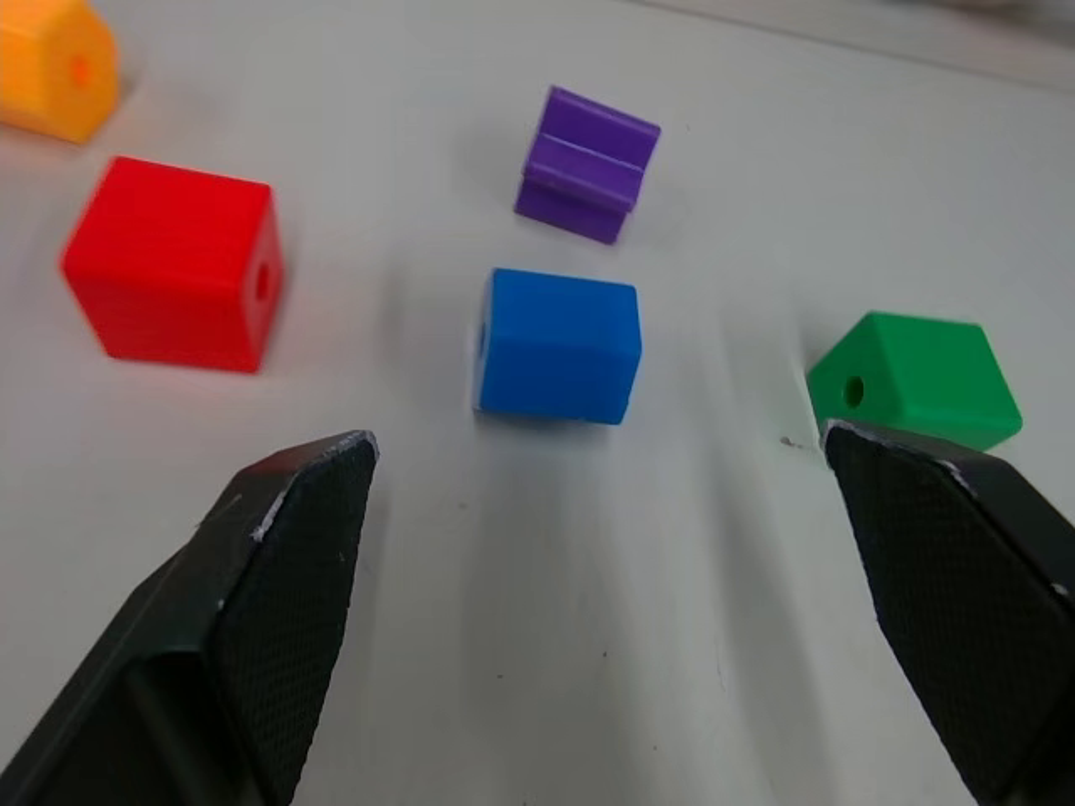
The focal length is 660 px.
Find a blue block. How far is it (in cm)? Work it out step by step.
Location: (560, 345)
Edges: (551, 418), (569, 277)
Span in the image = √((569 - 551)² + (418 - 277)²) = 142 px
Real span ≈ 3.0 cm
Depth = focal length · real span / span in the image = 660 · 3.0 / 142 = 13.9 cm
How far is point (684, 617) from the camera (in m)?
0.133
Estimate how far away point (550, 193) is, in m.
0.171
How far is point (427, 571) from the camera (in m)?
0.124
